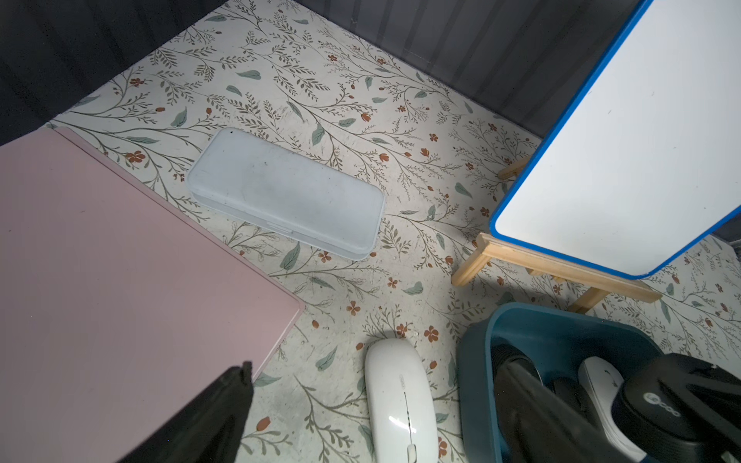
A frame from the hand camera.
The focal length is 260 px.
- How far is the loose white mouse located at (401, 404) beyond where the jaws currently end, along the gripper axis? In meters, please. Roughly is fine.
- approximately 0.08 m
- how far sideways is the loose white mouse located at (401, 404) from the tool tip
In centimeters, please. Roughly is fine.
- 3 cm right
